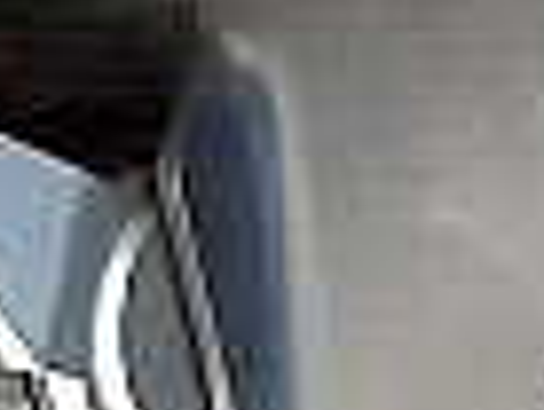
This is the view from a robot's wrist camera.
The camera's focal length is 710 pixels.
(1) Guess how far pixel <532, 82> is from the lens.
Solution: 25.3 cm
(2) Compute the depth of pixel <161, 279> in camera coordinates.
Solution: 29.5 cm
(3) What's the depth to pixel <279, 130>?
Solution: 29.7 cm
(4) what depth is pixel <287, 350> at
Solution: 32.7 cm
(5) What's the distance to pixel <382, 287> from the camera position?
Solution: 30.3 cm
(6) At what distance from the camera does pixel <130, 193> appear?
Solution: 28.9 cm
